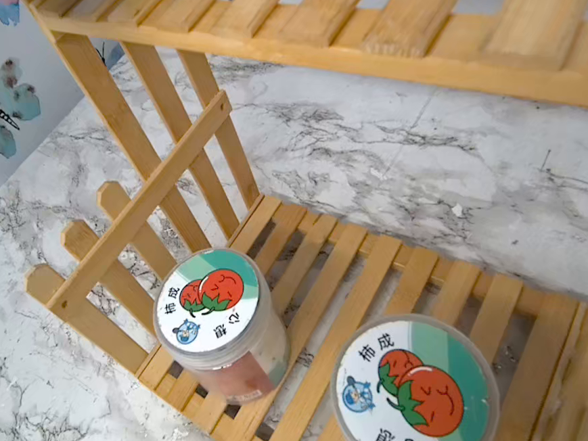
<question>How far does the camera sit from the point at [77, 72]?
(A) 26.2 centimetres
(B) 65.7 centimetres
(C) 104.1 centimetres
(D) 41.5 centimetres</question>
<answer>A</answer>
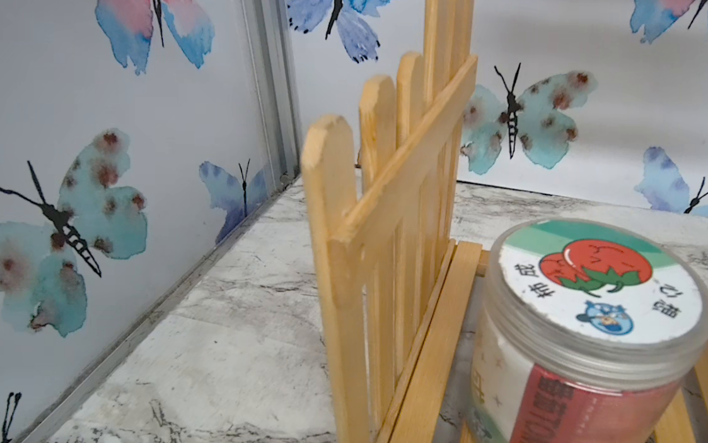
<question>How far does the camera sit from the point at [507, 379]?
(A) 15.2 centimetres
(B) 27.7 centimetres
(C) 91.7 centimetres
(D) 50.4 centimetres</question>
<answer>A</answer>
